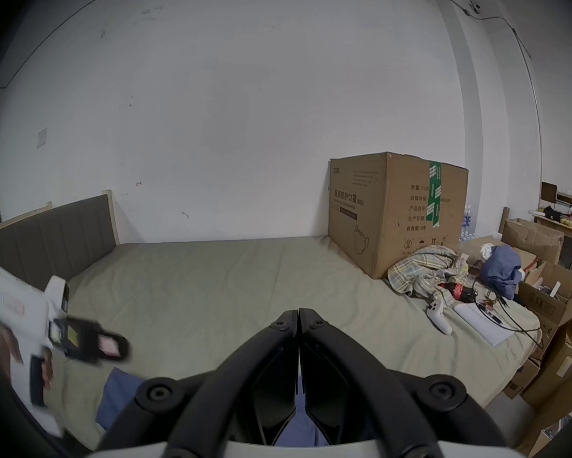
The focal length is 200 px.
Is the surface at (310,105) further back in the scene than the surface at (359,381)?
yes
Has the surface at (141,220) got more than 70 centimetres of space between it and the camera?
yes
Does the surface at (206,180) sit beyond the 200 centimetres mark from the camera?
no
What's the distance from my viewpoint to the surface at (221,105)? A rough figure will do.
100 centimetres
